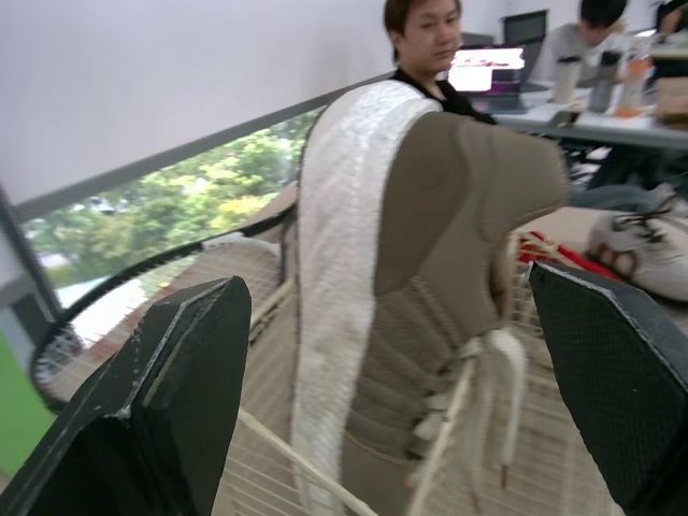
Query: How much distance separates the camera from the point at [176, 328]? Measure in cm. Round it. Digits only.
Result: 7
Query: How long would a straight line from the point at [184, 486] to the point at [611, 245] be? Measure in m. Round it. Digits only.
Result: 0.56
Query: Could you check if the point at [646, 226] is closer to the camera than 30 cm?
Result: No.
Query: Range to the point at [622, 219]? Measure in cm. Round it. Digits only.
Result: 51
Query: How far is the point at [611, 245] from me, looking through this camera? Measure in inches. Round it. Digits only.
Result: 20
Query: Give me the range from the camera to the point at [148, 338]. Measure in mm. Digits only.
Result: 67
